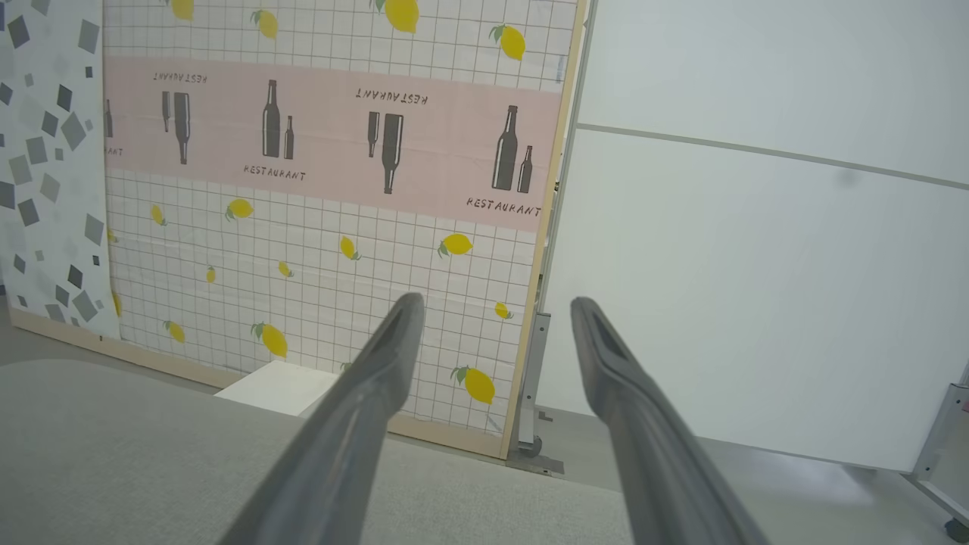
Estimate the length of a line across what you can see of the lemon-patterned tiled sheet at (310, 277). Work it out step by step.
Real size ≈ 46.4 cm
Endpoints: (296, 363), (323, 199)
Size in the image = √((323 − 296)² + (363 − 199)²) = 166 px
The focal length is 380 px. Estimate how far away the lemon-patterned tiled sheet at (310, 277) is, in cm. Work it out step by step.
Depth = focal length × real size ÷ size in the image = 380 × 46.4 ÷ 166 = 106.2 cm
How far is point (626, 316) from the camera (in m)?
1.026
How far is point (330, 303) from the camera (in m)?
0.989
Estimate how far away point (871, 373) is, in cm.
94.8
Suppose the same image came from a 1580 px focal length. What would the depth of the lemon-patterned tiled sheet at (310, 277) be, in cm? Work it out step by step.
Depth = focal length × real size ÷ size in the image = 1580 × 46.4 ÷ 166 = 441.6 cm
